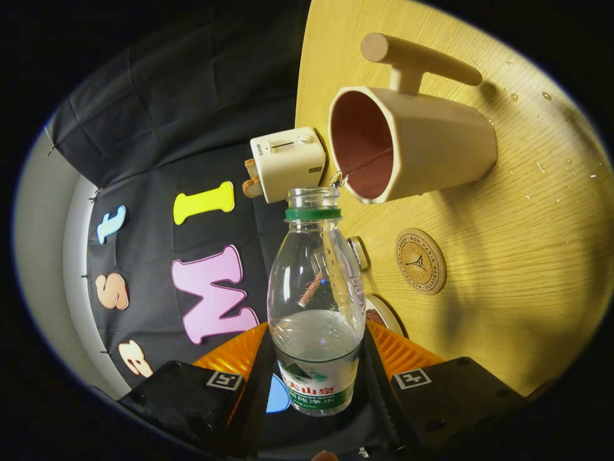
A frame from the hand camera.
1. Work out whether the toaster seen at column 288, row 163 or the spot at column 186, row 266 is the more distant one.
Probably the spot at column 186, row 266.
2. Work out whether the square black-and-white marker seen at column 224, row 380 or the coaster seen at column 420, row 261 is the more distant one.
Probably the coaster.
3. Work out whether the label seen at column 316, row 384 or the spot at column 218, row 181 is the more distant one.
Probably the spot at column 218, row 181.
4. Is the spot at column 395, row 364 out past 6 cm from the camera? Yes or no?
Yes.
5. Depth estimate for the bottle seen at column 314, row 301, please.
About 10.2 cm.
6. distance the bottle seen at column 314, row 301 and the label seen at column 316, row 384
Straight line: 6.8 cm.
